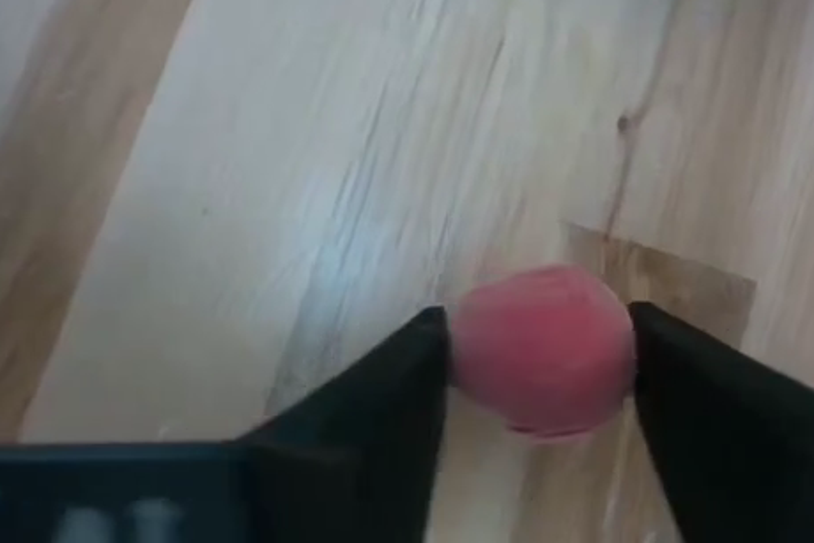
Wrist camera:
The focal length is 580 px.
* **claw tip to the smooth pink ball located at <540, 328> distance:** 0.7 inches
